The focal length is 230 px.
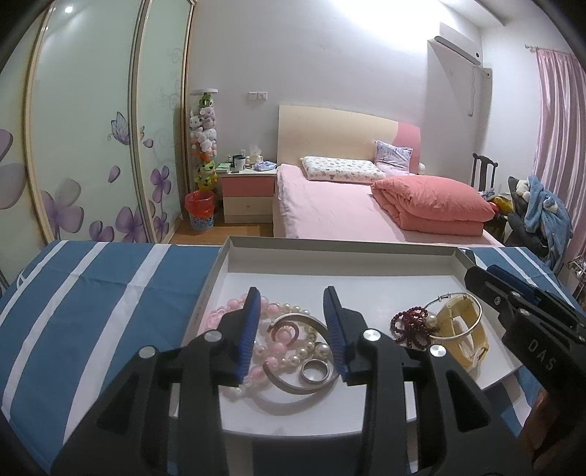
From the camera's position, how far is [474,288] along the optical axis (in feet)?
0.384

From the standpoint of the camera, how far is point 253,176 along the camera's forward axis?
1743 millimetres

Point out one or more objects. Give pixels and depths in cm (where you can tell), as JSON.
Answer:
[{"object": "pearl strand", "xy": [304, 353]}, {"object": "shallow white tray", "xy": [403, 262], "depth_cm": 27.3}, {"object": "silver bangle", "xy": [293, 385]}, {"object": "cream bangle", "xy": [473, 339]}, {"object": "ring", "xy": [315, 374]}]

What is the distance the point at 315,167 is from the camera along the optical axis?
1660 mm

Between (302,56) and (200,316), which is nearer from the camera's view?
(200,316)

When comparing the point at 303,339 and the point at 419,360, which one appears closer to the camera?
the point at 419,360

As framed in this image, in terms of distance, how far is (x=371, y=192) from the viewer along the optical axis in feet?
5.071

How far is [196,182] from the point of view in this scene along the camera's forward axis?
1.873m

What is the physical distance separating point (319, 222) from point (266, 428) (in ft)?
3.328

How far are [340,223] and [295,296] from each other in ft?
2.978

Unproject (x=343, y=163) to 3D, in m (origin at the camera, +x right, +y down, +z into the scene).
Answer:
(0.432, -0.643, 1.801)

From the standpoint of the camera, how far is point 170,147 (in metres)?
1.545

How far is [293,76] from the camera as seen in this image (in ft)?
5.417

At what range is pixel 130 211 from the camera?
1.102m

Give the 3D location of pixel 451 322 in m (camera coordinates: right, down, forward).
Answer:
(0.148, 0.078, 0.161)

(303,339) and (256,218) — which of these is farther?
(256,218)

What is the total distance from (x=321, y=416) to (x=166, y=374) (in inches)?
4.66

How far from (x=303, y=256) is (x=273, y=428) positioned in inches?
7.52
